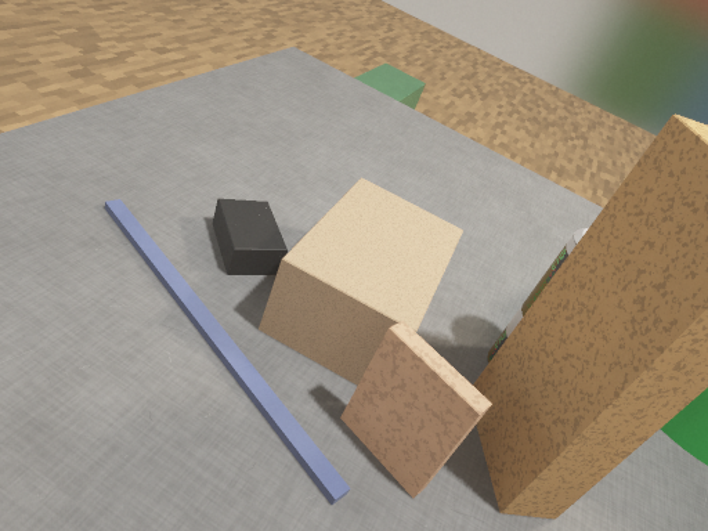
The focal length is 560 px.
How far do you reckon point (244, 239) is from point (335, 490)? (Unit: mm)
196
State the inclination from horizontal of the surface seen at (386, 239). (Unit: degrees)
0
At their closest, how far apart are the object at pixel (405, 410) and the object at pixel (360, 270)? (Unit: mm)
20
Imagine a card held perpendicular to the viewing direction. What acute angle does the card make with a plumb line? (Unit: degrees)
36
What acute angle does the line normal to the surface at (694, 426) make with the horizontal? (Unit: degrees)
3
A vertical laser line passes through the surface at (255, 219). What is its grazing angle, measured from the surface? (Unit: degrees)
90
